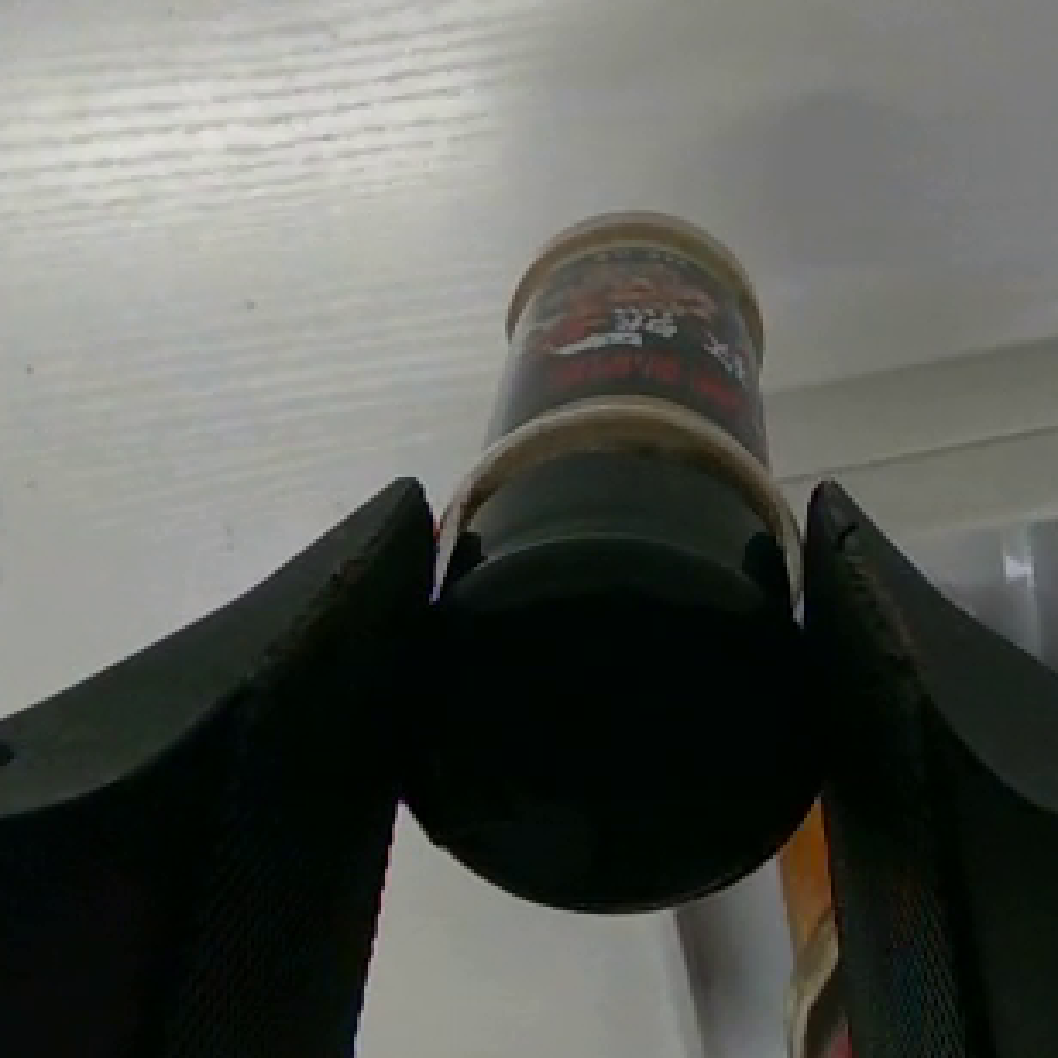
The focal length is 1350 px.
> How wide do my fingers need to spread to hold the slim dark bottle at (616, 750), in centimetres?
approximately 3.4 cm
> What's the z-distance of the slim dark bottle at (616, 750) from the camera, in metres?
approximately 0.119 m
